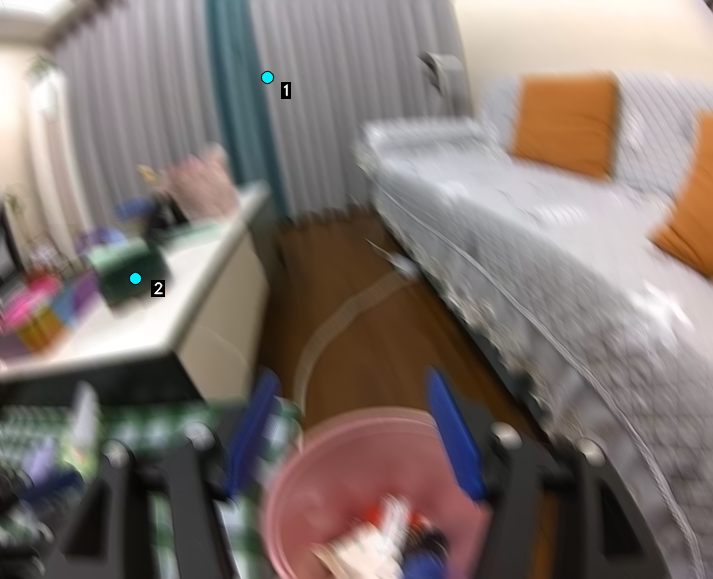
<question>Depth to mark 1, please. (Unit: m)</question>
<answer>About 1.613m.</answer>
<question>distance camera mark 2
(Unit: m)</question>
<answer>About 0.400m.</answer>
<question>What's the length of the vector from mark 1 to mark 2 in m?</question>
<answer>About 1.851m.</answer>
